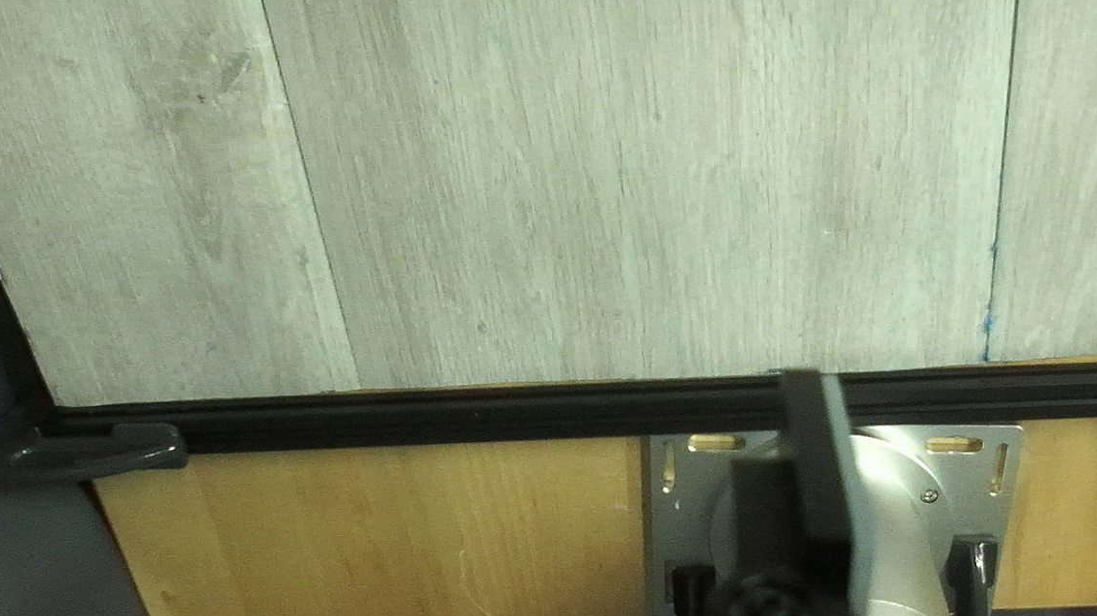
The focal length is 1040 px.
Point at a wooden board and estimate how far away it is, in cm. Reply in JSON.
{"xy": [646, 100], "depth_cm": 44.5}
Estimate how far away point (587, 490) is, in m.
0.547
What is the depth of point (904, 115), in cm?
44.6
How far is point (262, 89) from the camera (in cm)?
44.4
